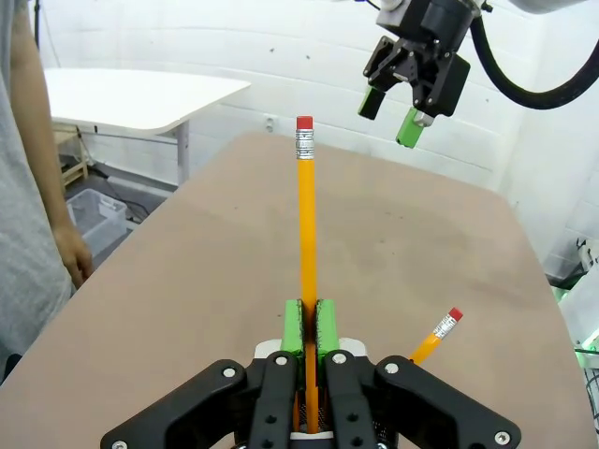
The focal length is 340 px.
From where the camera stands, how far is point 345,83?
1.42 meters

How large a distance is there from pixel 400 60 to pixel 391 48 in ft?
0.11

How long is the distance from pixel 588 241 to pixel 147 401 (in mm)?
2289

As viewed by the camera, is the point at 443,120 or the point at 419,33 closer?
the point at 419,33

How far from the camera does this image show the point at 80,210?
166.5 cm

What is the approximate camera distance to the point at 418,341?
313 millimetres

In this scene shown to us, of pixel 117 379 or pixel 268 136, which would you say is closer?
pixel 117 379

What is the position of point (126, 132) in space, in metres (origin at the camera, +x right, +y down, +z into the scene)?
(-0.377, -0.212, 0.656)

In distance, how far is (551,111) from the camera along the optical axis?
3.850 ft

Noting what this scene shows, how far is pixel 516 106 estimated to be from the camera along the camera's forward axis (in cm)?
124.5

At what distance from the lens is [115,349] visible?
0.842 feet

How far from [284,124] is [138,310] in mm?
1438

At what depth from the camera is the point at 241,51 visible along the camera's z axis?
1441 millimetres

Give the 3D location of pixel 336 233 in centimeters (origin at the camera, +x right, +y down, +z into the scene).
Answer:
(4.9, 0.5, 44.3)

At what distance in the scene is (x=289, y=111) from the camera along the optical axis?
1.56 metres

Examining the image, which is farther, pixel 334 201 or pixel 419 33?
pixel 334 201

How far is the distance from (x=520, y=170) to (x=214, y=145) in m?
1.58
